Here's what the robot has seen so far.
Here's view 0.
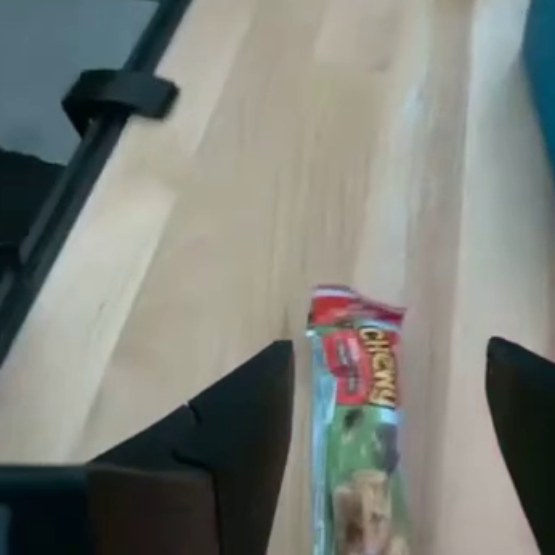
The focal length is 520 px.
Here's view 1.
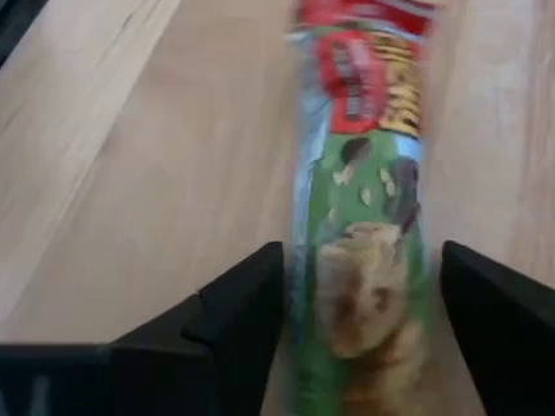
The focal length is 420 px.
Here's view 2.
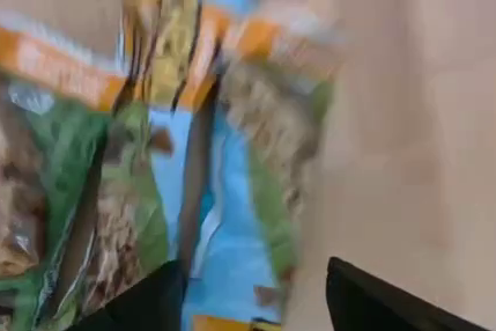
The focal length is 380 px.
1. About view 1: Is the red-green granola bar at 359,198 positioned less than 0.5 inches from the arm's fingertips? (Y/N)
N
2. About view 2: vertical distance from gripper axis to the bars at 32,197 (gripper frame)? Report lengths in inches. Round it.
up 1 inch
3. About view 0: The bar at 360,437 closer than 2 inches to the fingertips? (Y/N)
N
